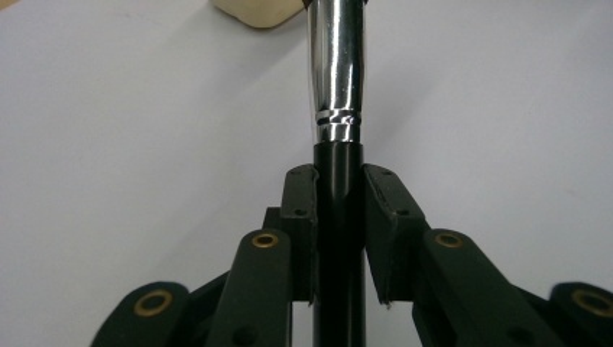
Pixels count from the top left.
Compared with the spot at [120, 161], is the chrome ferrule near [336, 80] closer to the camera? Yes
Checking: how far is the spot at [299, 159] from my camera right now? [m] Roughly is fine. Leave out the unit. 0.18
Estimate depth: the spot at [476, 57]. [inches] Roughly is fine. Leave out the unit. 8
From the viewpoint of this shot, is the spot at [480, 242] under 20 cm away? Yes
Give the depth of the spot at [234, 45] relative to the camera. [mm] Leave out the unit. 235
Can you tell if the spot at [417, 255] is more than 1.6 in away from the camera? Yes
